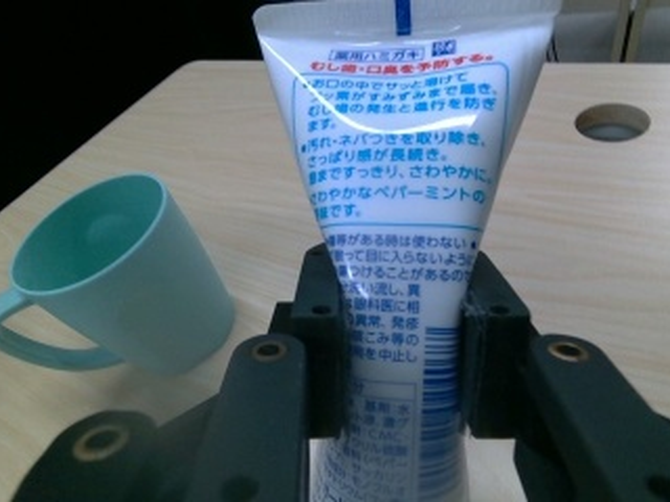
The distance from the camera to pixel (608, 218) is 27 cm.
Looking at pixel (331, 306) and pixel (637, 245), the one further back is pixel (637, 245).
From the camera's viewpoint, the farther of pixel (179, 254) and pixel (248, 247) is pixel (248, 247).
The estimated depth of pixel (633, 264) from the camera is 25 cm.
Judging by eye, pixel (176, 352) is 27 cm from the camera.
